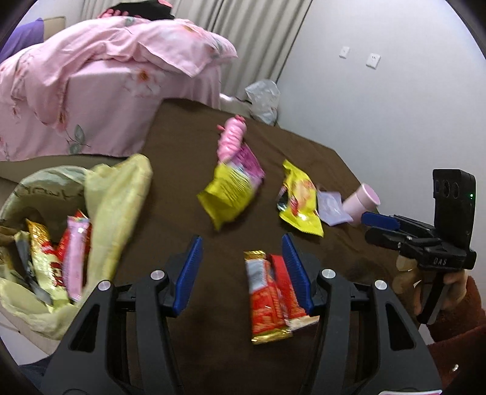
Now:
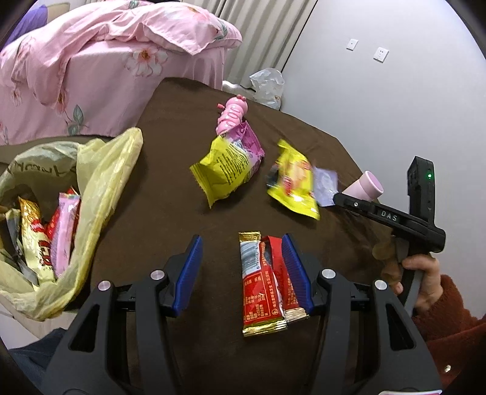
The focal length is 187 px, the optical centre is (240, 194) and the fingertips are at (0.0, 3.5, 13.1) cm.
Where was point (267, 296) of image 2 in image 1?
[273, 308]
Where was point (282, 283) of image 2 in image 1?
[286, 296]
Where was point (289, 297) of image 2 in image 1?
[293, 308]
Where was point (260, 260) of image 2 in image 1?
[265, 277]
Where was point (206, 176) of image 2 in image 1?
[212, 203]
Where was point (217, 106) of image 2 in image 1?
[216, 127]
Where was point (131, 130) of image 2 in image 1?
[138, 159]
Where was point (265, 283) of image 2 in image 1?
[270, 297]
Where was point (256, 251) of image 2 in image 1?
[262, 269]
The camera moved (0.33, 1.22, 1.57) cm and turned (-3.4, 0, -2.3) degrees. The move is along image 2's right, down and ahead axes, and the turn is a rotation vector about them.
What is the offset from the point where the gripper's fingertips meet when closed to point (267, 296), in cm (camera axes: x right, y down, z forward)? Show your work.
In image 1: (273, 308)
Lens distortion: too large to triangulate
Depth by eye ≈ 11.3 cm
Right of the camera ≈ 1.9 cm
Down from the camera ≈ 7.0 cm
From the fingertips = (right, down, depth) - fingertips = (1.9, 7.0, 11.3) - (0.0, 3.5, 13.1) = (1.9, 3.5, -1.8) cm
Between the fingers? no
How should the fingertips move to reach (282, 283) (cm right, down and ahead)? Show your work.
In image 1: (286, 296)
Lens distortion: too large to triangulate
Depth by eye ≈ 12.6 cm
Right of the camera ≈ 3.1 cm
Down from the camera ≈ 6.6 cm
From the fingertips = (right, down, depth) - fingertips = (3.1, 6.6, 12.6) - (0.0, 3.5, 13.1) = (3.1, 3.1, -0.5) cm
Between the fingers? no
